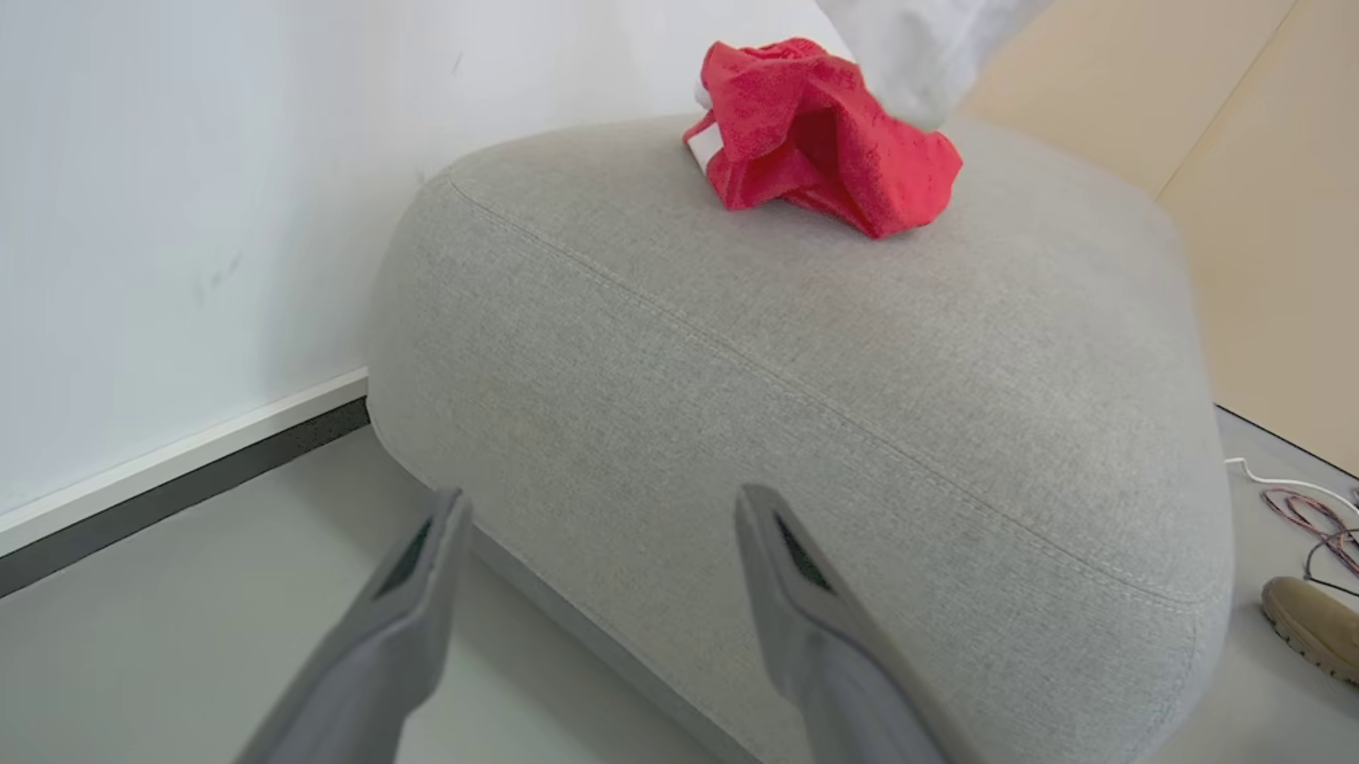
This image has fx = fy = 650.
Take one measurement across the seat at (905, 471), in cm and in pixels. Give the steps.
Physical span ≈ 53.4 cm
Edges: (398, 462), (1227, 477)
Span in pixels = √((1227 − 398)² + (477 − 462)²) = 829 px
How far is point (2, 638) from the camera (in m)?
0.448
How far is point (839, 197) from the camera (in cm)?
40.4
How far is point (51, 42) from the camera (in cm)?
32.7
